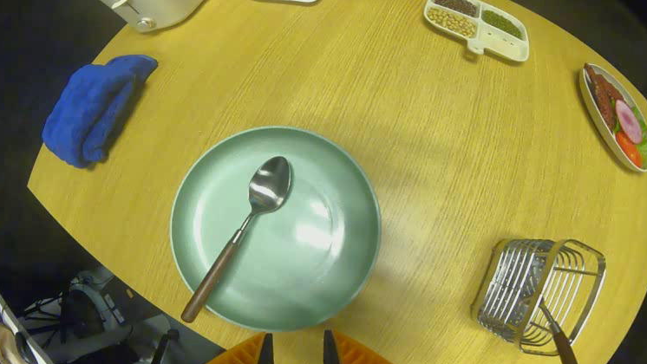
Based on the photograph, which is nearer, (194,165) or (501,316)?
(501,316)

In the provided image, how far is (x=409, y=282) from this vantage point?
0.810ft

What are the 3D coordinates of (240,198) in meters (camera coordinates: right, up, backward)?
(-0.082, -0.017, -0.273)

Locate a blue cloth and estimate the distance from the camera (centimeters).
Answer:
(96, 108), 26.3 centimeters

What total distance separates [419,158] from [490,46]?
227 millimetres

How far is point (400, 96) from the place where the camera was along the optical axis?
29.7cm

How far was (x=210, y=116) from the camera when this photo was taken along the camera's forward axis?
0.312 m

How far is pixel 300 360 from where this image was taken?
0.232 m

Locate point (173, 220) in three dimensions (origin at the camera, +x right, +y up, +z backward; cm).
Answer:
(-14.7, -3.9, -24.9)

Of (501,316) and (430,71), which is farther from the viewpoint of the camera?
(430,71)

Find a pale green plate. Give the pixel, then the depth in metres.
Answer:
(338, 201), 0.264 metres

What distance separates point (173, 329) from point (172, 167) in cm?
100.1

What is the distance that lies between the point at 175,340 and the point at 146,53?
1.156 meters

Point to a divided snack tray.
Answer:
(478,23)

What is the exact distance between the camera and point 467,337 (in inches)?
8.86

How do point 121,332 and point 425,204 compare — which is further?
point 121,332

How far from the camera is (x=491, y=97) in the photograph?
11.23 inches

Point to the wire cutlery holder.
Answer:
(534, 292)

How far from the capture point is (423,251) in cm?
25.4

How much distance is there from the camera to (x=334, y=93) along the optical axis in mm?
306

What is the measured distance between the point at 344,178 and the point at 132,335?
131.5cm

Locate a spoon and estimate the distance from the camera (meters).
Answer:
(245, 227), 0.258 meters
